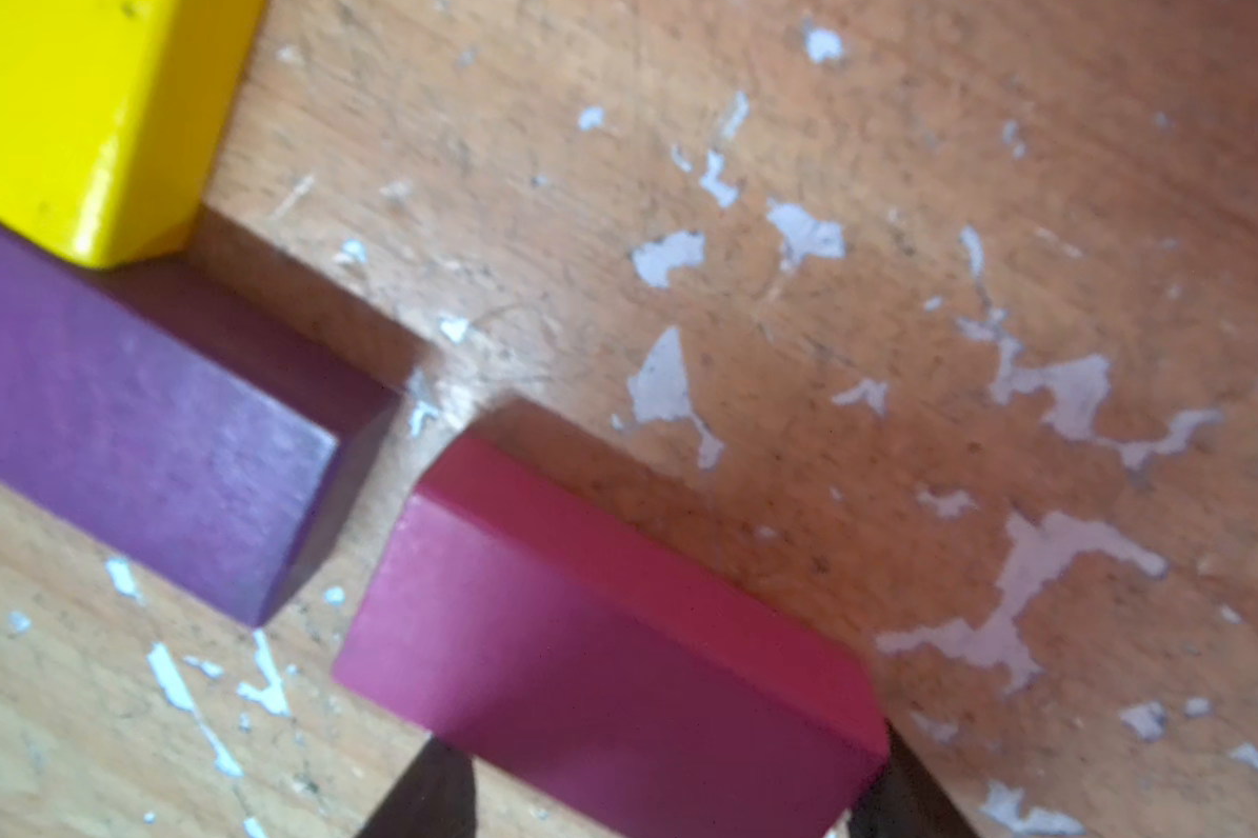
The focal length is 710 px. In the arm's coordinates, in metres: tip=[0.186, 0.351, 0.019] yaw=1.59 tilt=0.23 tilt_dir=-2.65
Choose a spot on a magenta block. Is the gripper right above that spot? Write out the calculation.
Magenta block: pixel (611, 669)
Where the gripper would land: (667, 765)
Error right in the picture ~ -0.006 m
Error up in the picture ~ 0.021 m
Picture right, in the arm's axes = (cos(yaw), sin(yaw)) = (cos(1.59), sin(1.59)) = (-0.019, 1.000)
Picture up, in the arm's axes = (-sin(yaw), cos(yaw)) = (-1.000, -0.019)
Move = error right * picture right + error up * picture up = -0.006 * (-0.019, 1.000) + 0.021 * (-1.000, -0.019) = (-0.021, -0.006) m
New position = tip + move = (0.186, 0.351) + (-0.021, -0.006) = (0.165, 0.345) m
Distance to move = sqrt((-0.021)**2 + (-0.006)**2) = 0.022 m
Lined up (within 0.02 m)? 0.022 >= 0.02, so no
